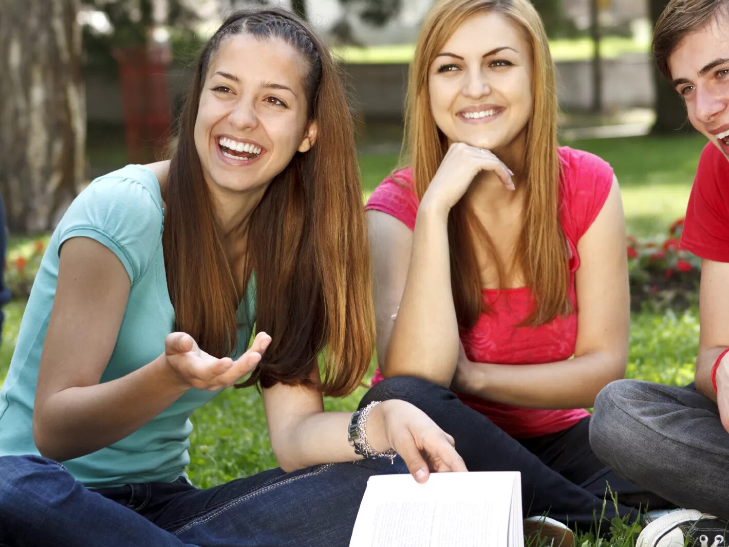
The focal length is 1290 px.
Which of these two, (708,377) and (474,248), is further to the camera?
(474,248)

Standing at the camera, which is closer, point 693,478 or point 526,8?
point 693,478

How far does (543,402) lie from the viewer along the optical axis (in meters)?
3.69

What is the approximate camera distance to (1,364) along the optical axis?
692 cm

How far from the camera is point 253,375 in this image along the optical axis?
3.33 metres

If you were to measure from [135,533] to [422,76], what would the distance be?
1670mm

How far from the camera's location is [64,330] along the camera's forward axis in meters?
3.02

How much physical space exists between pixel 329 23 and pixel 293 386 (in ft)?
80.3

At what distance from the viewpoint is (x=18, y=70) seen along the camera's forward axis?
10.8 meters

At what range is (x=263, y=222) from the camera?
3493 mm

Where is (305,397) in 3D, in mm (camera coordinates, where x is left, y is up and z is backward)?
(153, -324, -3396)

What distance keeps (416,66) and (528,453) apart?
1228 millimetres

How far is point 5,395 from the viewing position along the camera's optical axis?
10.7ft

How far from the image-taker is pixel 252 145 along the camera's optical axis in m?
3.35

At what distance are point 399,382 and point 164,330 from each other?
62cm

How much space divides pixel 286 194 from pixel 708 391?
123 centimetres

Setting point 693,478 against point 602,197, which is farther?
point 602,197

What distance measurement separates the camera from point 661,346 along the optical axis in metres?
6.00

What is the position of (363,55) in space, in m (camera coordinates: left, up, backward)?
(0.01, 5.32, -31.37)

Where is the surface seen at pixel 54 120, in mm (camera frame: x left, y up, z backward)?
(2617, 1298, -10964)

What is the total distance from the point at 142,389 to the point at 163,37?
20.9m
